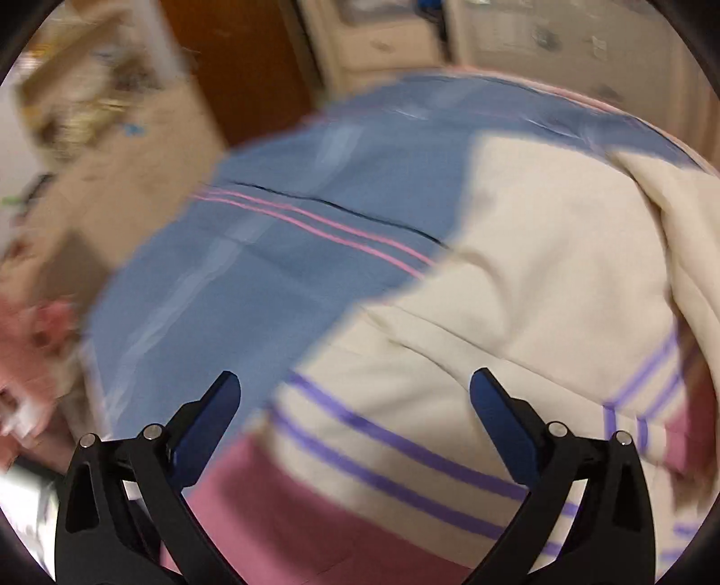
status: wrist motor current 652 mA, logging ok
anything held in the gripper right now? No, the jaws are open and nothing is gripped between them.
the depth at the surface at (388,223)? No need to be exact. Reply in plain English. I'd say 0.23m.
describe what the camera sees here A two-fingered gripper is over a blue-covered surface with a rumpled cream cloth that has purple stripes and pink sections, with a brown door and furniture in the background.
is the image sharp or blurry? It's blurry, with the background especially smeared.
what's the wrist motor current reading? The wrist motor current is 652 mA.
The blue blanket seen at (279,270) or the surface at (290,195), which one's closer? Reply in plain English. the blue blanket seen at (279,270)
